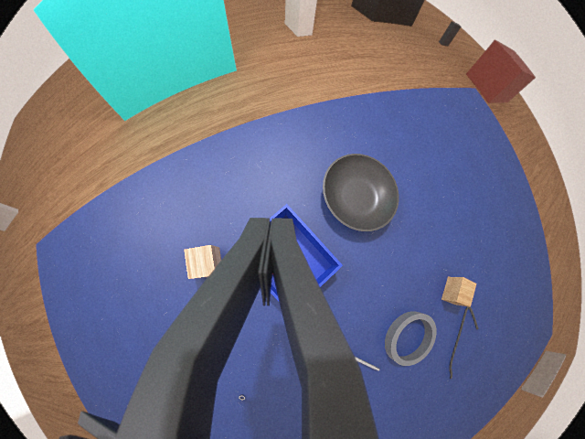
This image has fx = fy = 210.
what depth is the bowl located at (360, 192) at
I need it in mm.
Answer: The bowl located at (360, 192) sits about 342 millimetres away.
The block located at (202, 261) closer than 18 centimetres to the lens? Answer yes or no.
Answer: No.
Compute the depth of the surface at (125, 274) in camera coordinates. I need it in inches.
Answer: Maybe 11.7 inches.
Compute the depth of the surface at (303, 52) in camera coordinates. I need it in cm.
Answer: Maybe 128.7 centimetres.
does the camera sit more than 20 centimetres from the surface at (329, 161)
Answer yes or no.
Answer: Yes.
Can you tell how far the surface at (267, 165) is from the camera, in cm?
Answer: Its depth is about 34.8 centimetres.
